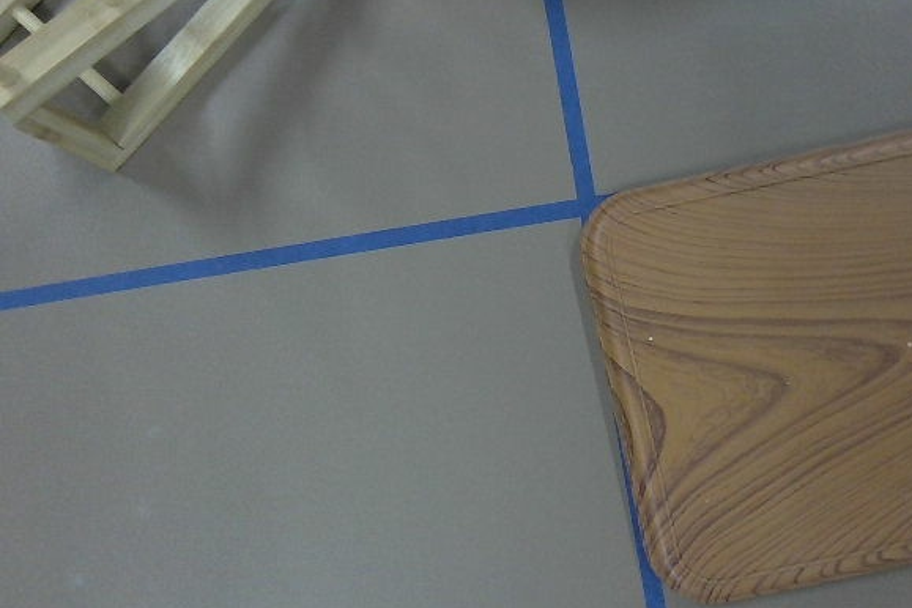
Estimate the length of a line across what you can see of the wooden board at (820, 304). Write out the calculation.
Real span: about 21.0 cm
Edge pixels: (789, 160), (877, 570)
Apparent span = sqrt((877 - 789)^2 + (570 - 160)^2) = 419 px
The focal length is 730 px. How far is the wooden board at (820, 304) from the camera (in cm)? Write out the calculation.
Distance = focal length * real span / apparent span = 730 * 21.0 / 419 = 36.6 cm
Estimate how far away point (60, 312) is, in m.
0.40
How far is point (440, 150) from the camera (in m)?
0.40
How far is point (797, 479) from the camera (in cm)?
36.7
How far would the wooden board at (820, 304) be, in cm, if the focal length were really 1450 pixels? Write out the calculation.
Distance = focal length * real span / apparent span = 1450 * 21.0 / 419 = 72.7 cm
